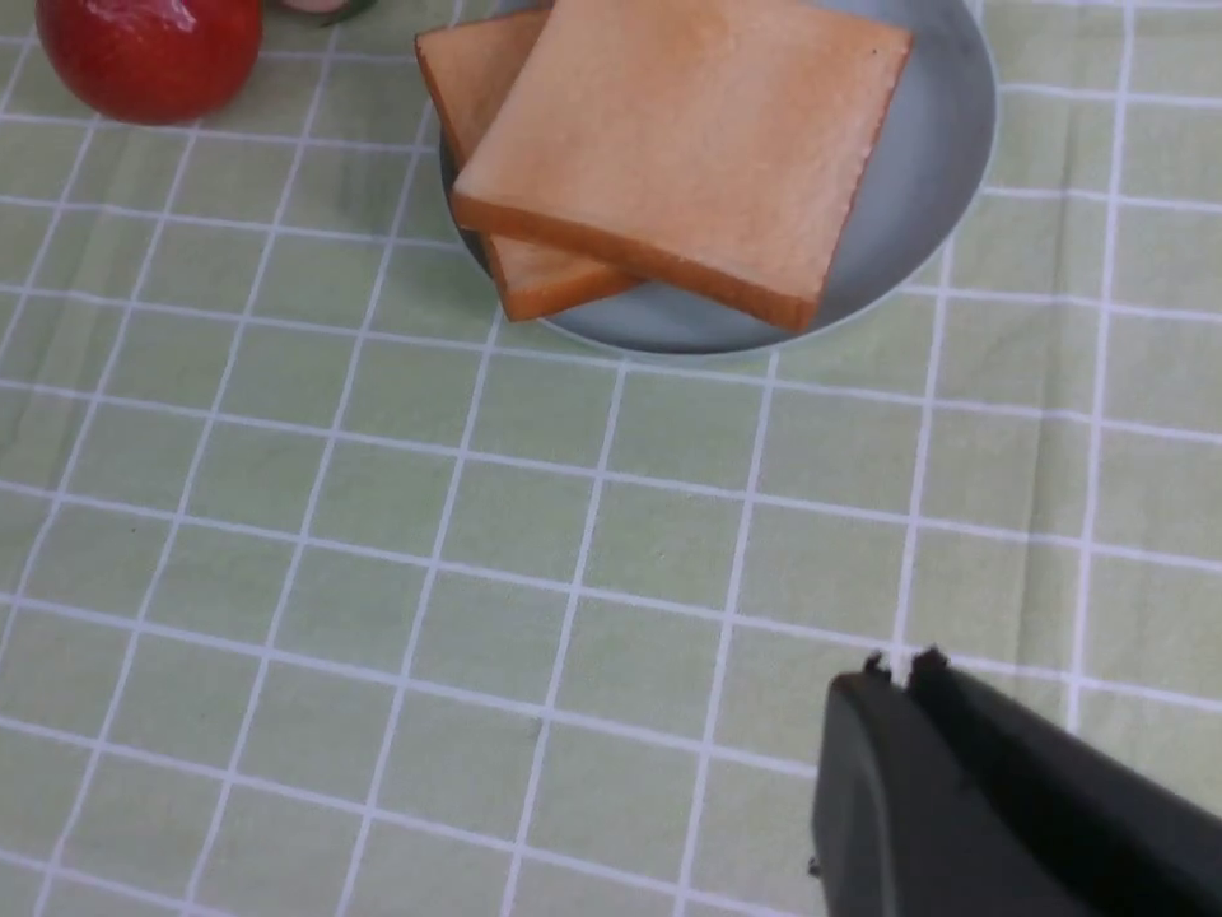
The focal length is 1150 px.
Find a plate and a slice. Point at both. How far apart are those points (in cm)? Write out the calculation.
Plate: at (656, 320), depth ≈ 39.5 cm
Slice: at (667, 161), depth ≈ 36.8 cm
Difference across the image ≈ 4.7 cm
Depth difference = 39.5 − 36.8 = 2.7 cm
Straight-line distance = √(difference across the image² + depth difference²) = √(4.7² + 2.7²) = 5.4 cm
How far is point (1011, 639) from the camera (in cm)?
33.6
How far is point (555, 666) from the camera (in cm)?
36.2
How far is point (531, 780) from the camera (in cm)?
35.1
